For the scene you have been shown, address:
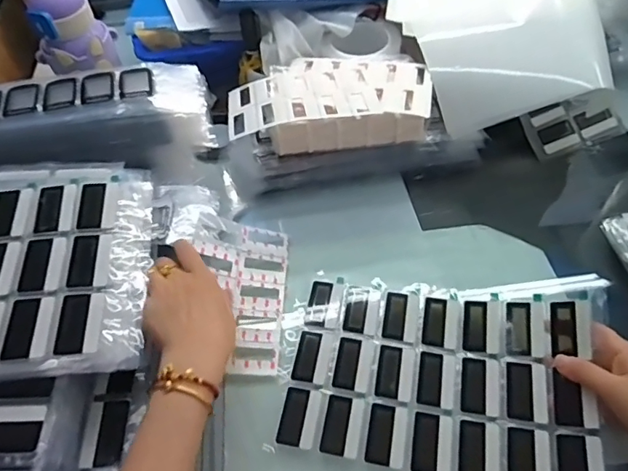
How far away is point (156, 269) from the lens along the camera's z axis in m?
0.462

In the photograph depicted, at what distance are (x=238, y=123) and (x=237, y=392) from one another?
0.296 m

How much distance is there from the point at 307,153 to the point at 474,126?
0.684ft

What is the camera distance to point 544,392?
45.2cm

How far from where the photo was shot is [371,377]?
476 millimetres

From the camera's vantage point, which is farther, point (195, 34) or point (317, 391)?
point (195, 34)

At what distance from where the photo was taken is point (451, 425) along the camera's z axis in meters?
0.449

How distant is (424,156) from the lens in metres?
0.623

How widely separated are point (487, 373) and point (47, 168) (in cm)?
49.5

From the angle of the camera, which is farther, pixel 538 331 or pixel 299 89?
pixel 299 89

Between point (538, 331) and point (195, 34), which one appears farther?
point (195, 34)

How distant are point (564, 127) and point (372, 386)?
0.455 m

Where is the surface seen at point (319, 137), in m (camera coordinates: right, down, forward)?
(0.006, -0.116, 0.584)

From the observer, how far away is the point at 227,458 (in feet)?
1.458

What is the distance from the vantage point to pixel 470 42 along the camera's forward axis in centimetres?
60.2

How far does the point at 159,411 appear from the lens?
1.185 ft

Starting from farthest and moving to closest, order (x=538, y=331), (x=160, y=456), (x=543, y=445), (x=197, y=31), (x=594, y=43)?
(x=197, y=31) > (x=594, y=43) > (x=538, y=331) > (x=543, y=445) > (x=160, y=456)

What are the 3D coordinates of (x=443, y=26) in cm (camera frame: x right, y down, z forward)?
(16.0, -25.8, 61.4)

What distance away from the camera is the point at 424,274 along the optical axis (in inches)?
22.23

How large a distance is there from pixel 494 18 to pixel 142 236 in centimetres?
48.8

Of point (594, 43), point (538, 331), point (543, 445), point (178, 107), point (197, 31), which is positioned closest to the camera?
point (543, 445)

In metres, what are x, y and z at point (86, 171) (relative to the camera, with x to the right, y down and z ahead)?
(-0.234, -0.066, 0.504)

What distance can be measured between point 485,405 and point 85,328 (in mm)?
364
